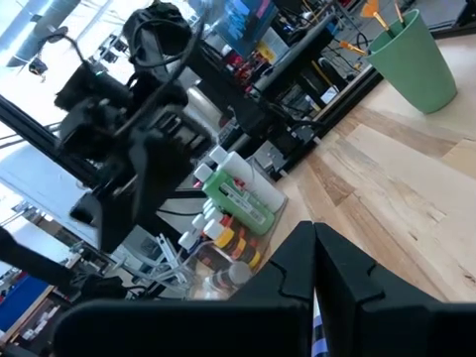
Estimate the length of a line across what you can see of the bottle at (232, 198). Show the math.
Physical size ≈ 4.6 cm
Endpoints: (224, 208), (241, 189)
Size in the image = √((241 - 224)² + (208 - 189)²) = 25 px
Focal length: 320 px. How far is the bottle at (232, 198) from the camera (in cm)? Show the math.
Depth = focal length · physical size / size in the image = 320 · 4.6 / 25 = 58.9 cm
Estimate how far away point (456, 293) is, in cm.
24.9
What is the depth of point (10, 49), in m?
3.63
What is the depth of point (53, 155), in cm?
71.4
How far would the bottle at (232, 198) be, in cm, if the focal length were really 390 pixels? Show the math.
Depth = focal length · physical size / size in the image = 390 · 4.6 / 25 = 71.8 cm
